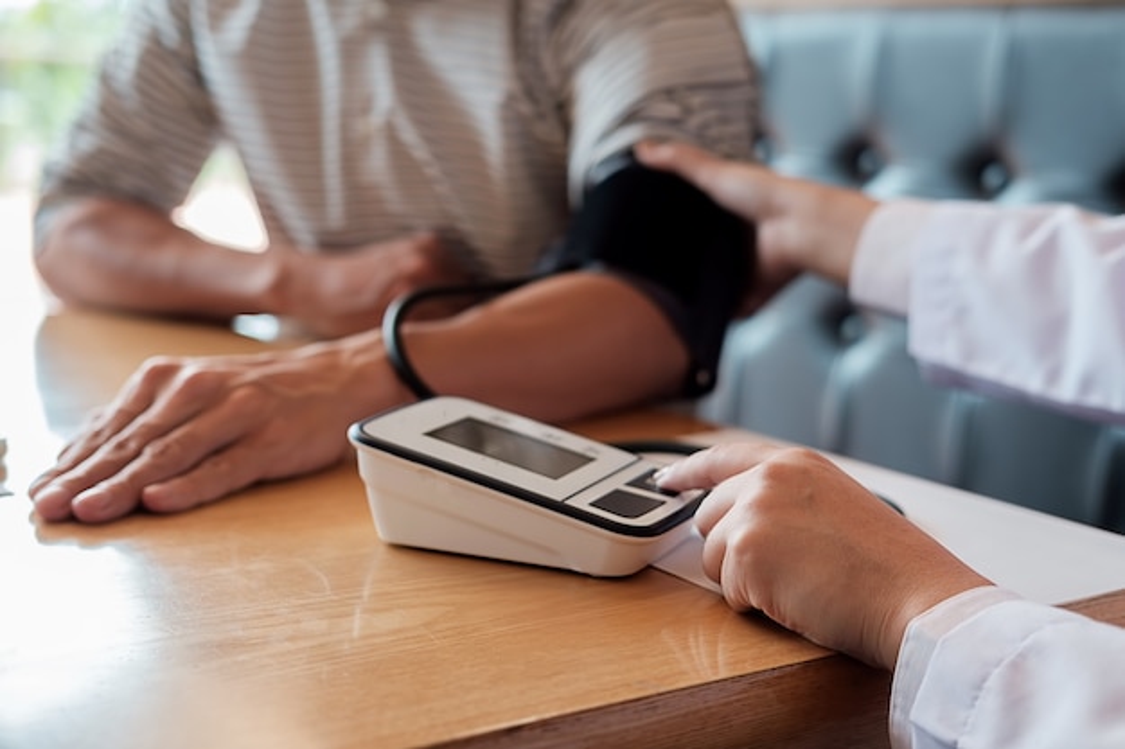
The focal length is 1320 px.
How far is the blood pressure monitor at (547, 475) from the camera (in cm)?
61.3
